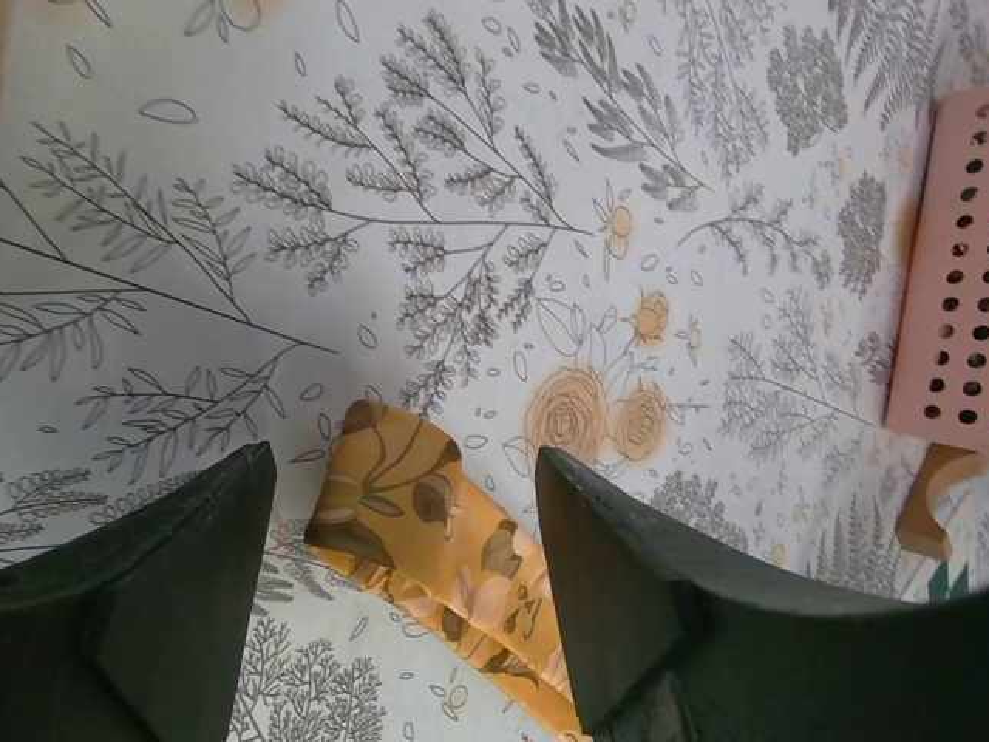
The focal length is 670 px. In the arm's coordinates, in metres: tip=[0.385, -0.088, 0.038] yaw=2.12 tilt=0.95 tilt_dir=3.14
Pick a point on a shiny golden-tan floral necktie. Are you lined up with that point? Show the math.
Shiny golden-tan floral necktie: pixel (408, 529)
Going straight down, the gripper lands at: (399, 461)
Gap right in the image ≈ -0.002 m
Gap up in the image ≈ -0.014 m
Image right, in the arm's axes = (cos(yaw), sin(yaw)) = (cos(2.12), sin(2.12)) = (-0.522, 0.853)
Image up, in the arm's axes = (-sin(yaw), cos(yaw)) = (-0.853, -0.522)
Move = gap right * image right + gap up * image up = -0.002 * (-0.522, 0.853) + (-0.014) * (-0.853, -0.522) = (0.013, 0.006) m
Target = tip + move = (0.385, -0.088) + (0.013, 0.006) = (0.398, -0.082) m
Length of the move = sqrt(0.013^2 + 0.006^2) = 0.014 m
Lined up (within 0.02 m)? 0.014 < 0.02, so yes
